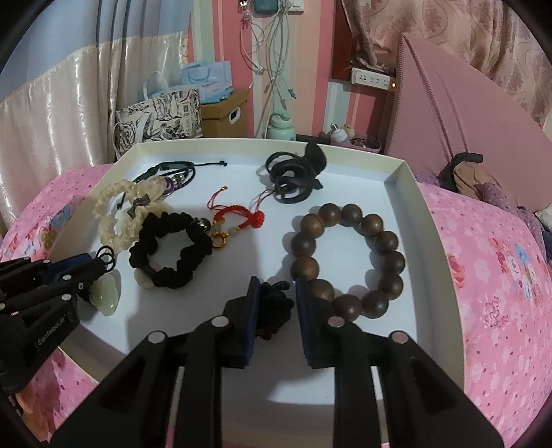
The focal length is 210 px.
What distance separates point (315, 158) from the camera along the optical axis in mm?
175

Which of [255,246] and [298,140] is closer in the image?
[255,246]

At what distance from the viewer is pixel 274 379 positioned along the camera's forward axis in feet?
0.332

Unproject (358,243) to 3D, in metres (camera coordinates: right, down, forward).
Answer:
(0.067, 0.013, 0.165)

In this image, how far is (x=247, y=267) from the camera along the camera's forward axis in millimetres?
150

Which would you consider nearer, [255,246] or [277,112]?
[255,246]

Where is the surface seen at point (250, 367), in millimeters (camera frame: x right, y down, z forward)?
(-15, 84, 106)

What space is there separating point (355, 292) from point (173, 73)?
97.4cm

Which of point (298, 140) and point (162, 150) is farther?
point (298, 140)

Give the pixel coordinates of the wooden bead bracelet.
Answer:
[348,254]

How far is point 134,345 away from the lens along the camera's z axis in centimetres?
10.6

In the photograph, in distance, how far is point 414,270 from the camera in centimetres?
14.5

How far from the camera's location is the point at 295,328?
4.81 inches

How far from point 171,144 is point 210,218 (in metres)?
0.118

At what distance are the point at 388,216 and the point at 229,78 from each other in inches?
30.68

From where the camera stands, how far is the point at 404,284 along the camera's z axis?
13.9cm

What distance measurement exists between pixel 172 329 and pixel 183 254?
0.054 m

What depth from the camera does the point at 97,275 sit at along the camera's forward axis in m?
0.124
